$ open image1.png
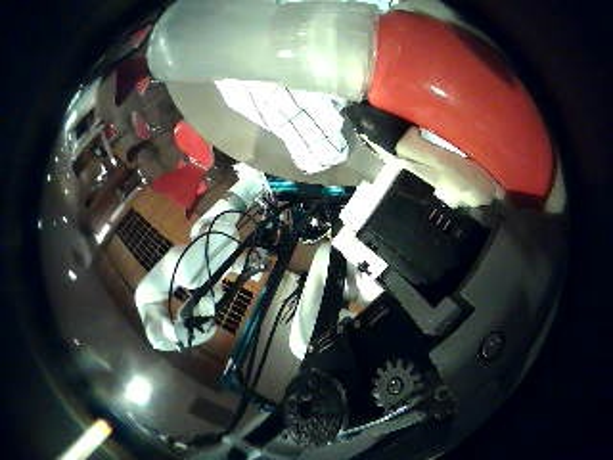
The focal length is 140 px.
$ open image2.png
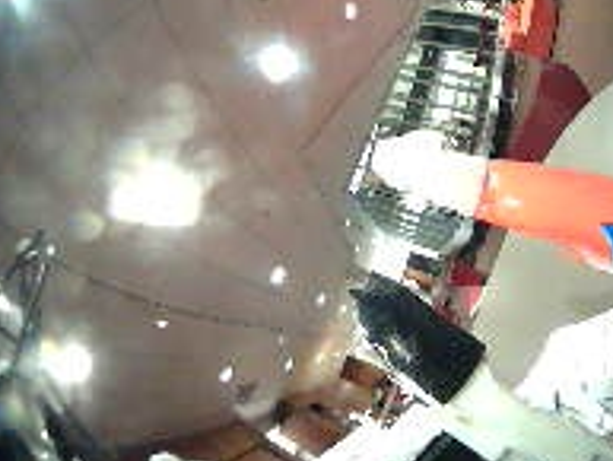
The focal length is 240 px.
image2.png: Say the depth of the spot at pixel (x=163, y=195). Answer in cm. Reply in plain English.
The spot at pixel (x=163, y=195) appears at a camera distance of 215 centimetres.

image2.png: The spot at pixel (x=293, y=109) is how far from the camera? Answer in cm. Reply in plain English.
The spot at pixel (x=293, y=109) has a depth from the camera of 298 centimetres.

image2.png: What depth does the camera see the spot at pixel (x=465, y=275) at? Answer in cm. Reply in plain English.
Seen from the camera, the spot at pixel (x=465, y=275) lies at a depth of 185 centimetres.

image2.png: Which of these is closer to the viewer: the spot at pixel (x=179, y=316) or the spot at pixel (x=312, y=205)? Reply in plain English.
From the camera's viewpoint, the closer of the spot at pixel (x=179, y=316) and the spot at pixel (x=312, y=205) is the spot at pixel (x=179, y=316).

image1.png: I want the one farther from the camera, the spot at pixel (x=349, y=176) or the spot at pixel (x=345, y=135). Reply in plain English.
Between the spot at pixel (x=349, y=176) and the spot at pixel (x=345, y=135), the one lying at greater depth is the spot at pixel (x=349, y=176).

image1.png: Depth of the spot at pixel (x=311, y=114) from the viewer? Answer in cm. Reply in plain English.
Looking through the camera, the spot at pixel (x=311, y=114) is about 19 centimetres away.

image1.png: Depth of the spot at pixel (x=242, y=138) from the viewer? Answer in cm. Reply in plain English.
The distance between the lens and the spot at pixel (x=242, y=138) is 35 centimetres.

